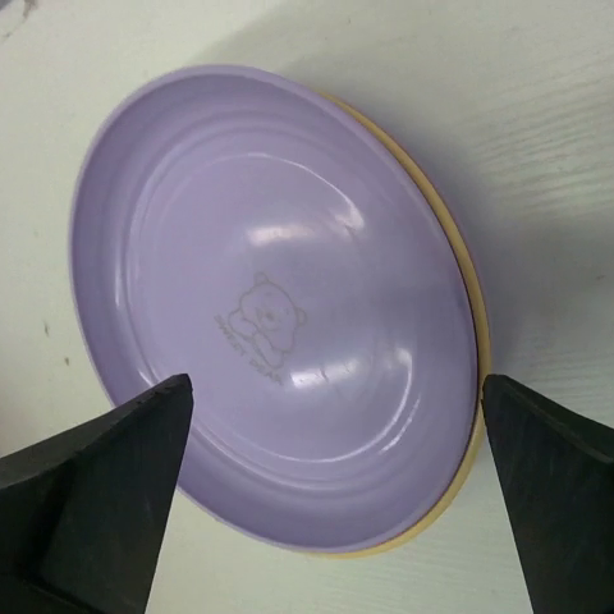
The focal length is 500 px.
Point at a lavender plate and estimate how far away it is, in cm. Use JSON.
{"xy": [260, 255], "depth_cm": 21.8}
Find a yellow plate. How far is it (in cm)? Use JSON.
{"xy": [379, 133], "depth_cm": 16.7}
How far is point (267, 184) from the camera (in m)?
0.204
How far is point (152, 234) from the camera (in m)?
0.236
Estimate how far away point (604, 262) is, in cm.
16.8
